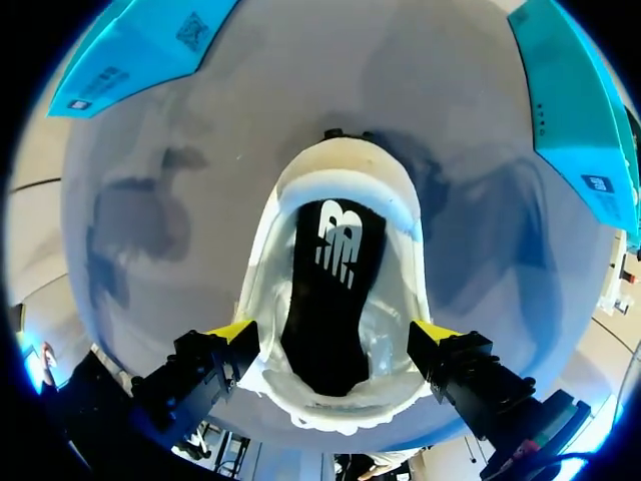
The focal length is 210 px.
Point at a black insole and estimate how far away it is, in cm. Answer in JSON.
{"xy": [326, 291], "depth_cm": 14.3}
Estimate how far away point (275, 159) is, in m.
0.166
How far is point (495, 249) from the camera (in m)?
0.184
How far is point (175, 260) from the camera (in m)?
0.190
